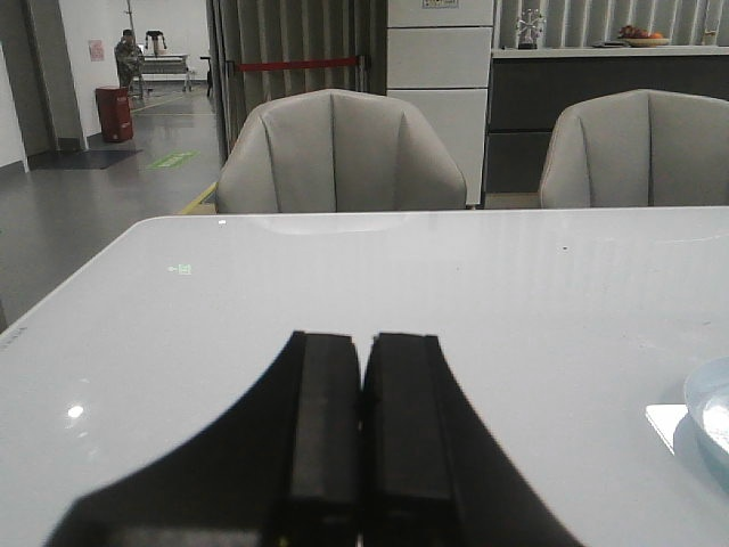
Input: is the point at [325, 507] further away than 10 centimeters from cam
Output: No
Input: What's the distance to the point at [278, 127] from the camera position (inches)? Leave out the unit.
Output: 43.1
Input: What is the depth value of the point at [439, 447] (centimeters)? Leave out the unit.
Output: 8.1
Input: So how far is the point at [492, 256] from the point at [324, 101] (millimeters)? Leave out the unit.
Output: 588
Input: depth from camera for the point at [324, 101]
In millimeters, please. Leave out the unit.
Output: 1140
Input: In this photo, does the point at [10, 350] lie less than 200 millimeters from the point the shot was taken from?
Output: No
